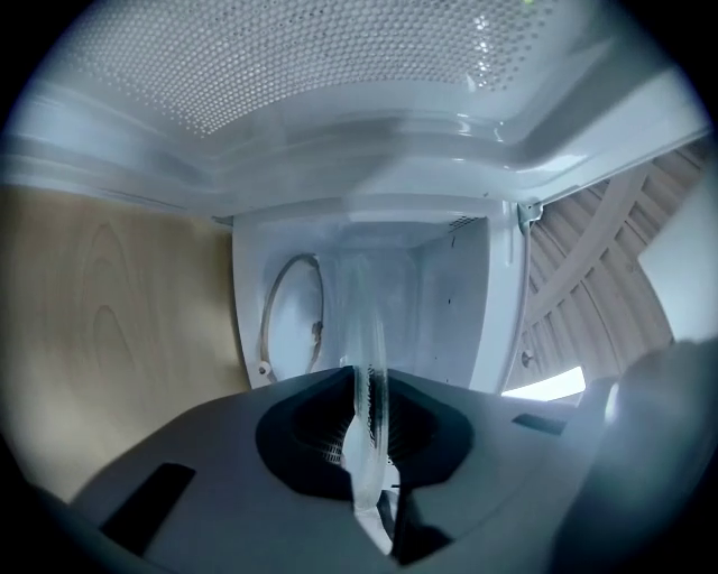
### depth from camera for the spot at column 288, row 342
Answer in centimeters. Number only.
19.4

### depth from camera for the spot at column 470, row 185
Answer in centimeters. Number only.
7.2

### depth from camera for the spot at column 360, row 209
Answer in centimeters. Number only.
10.5

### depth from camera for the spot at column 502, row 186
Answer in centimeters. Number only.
6.5

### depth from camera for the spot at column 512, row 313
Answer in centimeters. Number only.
10.0

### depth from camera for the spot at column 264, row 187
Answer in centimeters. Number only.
8.2

